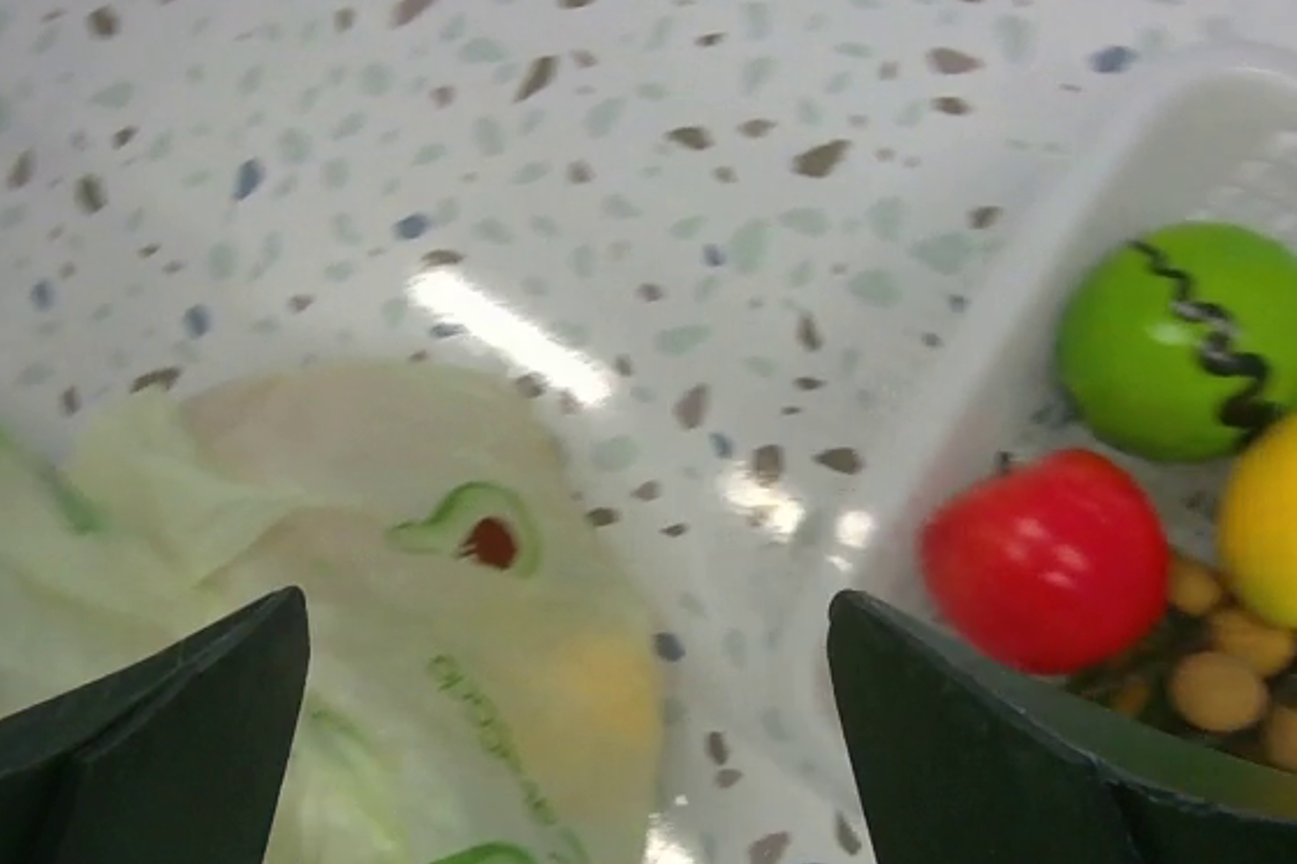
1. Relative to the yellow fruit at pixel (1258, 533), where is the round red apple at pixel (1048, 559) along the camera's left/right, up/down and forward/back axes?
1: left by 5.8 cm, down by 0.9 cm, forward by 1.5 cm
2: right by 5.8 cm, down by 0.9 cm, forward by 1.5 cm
1
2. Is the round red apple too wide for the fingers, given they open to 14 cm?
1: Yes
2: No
2
